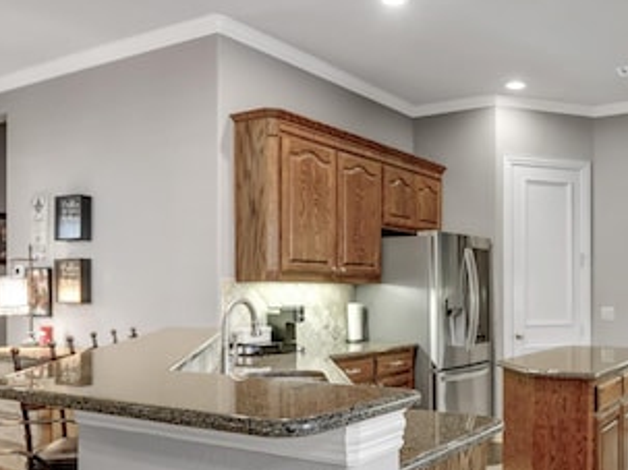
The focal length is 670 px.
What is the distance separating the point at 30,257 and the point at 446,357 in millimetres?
3117

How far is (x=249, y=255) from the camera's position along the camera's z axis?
4.22 metres

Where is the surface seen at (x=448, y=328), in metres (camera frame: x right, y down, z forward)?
(0.98, 0.68, 4.74)

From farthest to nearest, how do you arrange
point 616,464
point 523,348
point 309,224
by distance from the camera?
1. point 523,348
2. point 309,224
3. point 616,464

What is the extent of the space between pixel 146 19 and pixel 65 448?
2.62m

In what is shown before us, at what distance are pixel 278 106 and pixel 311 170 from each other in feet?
1.75

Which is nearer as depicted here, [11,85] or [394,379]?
[394,379]

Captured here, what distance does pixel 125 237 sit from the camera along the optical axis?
15.5 ft

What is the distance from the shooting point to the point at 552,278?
5.57m

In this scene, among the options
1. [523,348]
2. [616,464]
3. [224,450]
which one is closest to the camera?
[224,450]

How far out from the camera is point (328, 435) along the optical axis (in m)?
1.22

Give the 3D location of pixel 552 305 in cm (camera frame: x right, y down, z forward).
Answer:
(208, 61, 555)

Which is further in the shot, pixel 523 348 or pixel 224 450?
pixel 523 348

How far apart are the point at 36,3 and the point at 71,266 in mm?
1681

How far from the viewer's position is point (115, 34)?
4665 millimetres

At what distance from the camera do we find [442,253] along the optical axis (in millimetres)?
4765

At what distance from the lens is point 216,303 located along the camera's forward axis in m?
4.21

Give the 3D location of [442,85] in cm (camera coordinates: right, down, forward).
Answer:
(105, -119, 537)

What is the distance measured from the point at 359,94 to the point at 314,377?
127 inches

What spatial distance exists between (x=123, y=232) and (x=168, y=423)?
3.50 metres

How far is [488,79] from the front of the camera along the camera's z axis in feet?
16.9

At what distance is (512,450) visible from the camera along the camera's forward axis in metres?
3.19
